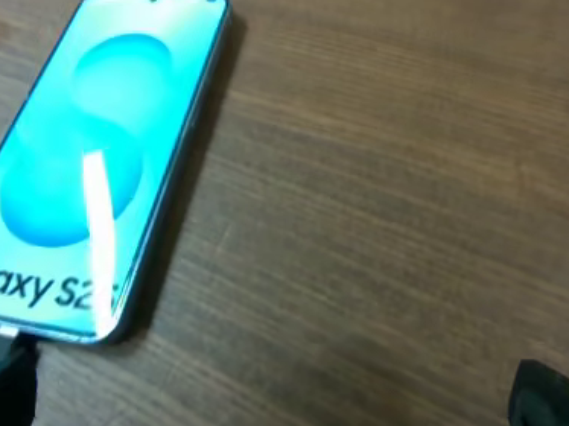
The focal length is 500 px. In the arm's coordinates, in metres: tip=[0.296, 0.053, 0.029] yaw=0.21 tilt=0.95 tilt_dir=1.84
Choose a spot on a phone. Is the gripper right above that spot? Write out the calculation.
Phone: pixel (37, 273)
Going straight down, the gripper lands at: (284, 410)
Gap right in the image ~ -0.074 m
Gap up in the image ~ 0.038 m
Image right, in the arm's axes = (cos(yaw), sin(yaw)) = (cos(0.21), sin(0.21)) = (0.978, 0.208)
Image up, in the arm's axes = (-sin(yaw), cos(yaw)) = (-0.208, 0.978)
Move = gap right * image right + gap up * image up = -0.074 * (0.978, 0.208) + 0.038 * (-0.208, 0.978) = (-0.080, 0.022) m
Target = tip + move = (0.296, 0.053) + (-0.080, 0.022) = (0.216, 0.075) m
Distance to move = sqrt((-0.080)**2 + 0.022**2) = 0.083 m
Lined up (within 0.02 m)? 0.083 >= 0.02, so no
